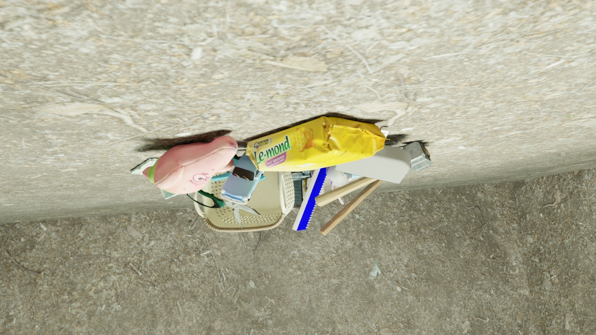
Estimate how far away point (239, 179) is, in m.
0.84
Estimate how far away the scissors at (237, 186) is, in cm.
101.4
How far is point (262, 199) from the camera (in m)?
1.03
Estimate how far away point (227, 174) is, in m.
0.93
